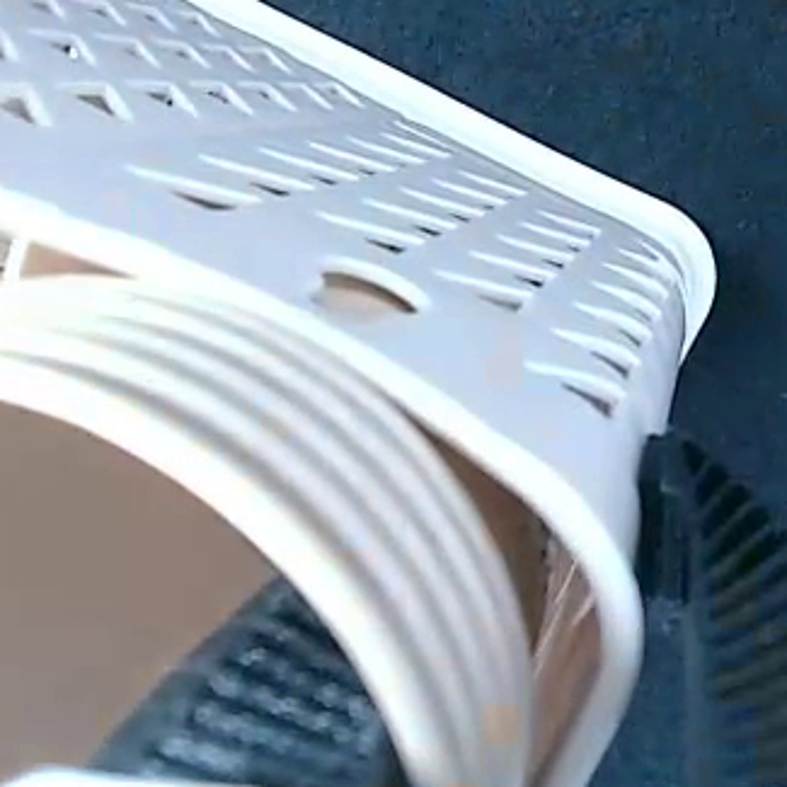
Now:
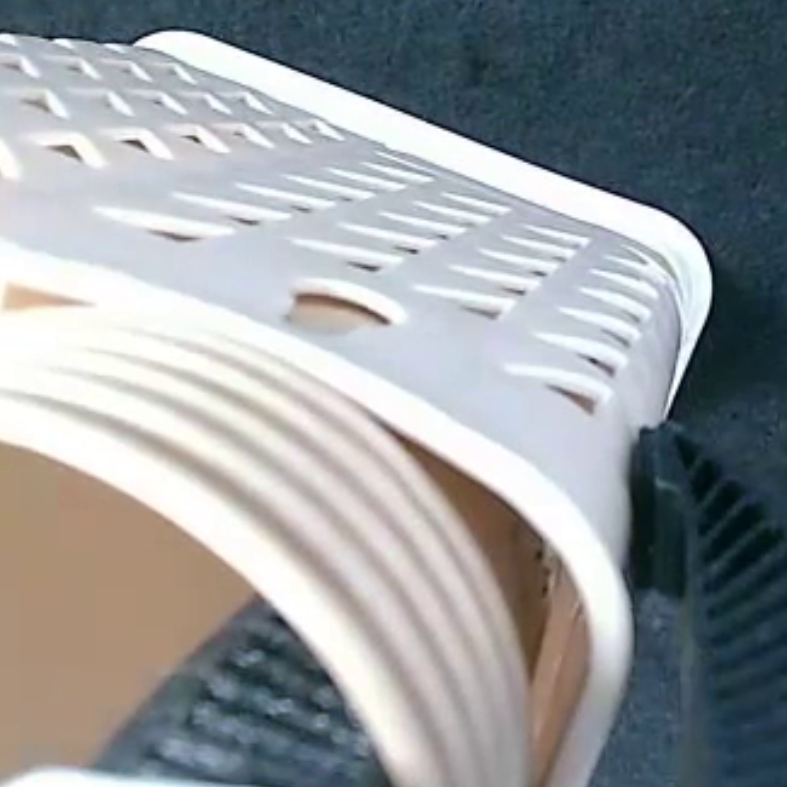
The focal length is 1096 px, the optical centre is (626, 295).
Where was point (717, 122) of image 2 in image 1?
[721, 107]
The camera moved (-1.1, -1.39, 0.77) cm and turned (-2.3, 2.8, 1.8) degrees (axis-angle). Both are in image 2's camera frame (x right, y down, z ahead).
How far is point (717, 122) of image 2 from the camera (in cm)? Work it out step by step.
Same point in image 1: (721, 107)
Lens distortion: small
Corrected for the turn = (721, 107) rotated by (2.3, -2.8, -1.8) degrees = (661, 60)
Disparity in y = 60 − 122 = -62 px
Pixels from centre = 60 − 295 = -235 px
Depth = (focal length × move down − pixels from centre × move ahead) ÷ disparity = (1096 × (-1.39) − (-235) × 0.77) ÷ (-62) = (-1523.44 − (-180.95)) ÷ (-62) = -1342.49 ÷ (-62) = 21.7 cm
